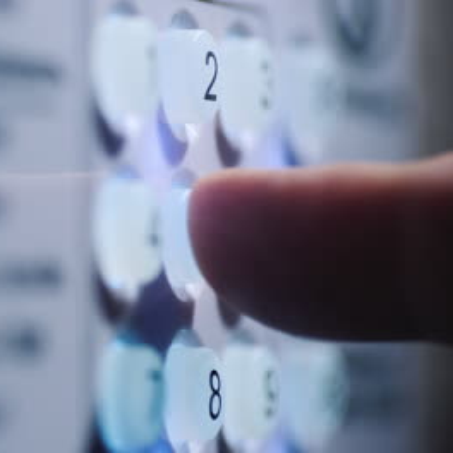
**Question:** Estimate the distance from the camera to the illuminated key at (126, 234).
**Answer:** 0.139 metres

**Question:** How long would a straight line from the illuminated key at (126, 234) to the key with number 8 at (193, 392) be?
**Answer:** 0.016 metres

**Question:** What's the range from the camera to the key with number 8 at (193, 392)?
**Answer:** 0.144 metres

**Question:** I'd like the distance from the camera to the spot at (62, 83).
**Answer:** 0.134 metres

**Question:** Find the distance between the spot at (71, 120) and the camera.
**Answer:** 0.134 metres

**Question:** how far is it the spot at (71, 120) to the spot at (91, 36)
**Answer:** 0.008 metres

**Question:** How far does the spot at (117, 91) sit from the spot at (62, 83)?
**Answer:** 0.007 metres

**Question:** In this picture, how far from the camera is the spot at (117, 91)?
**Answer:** 0.140 metres

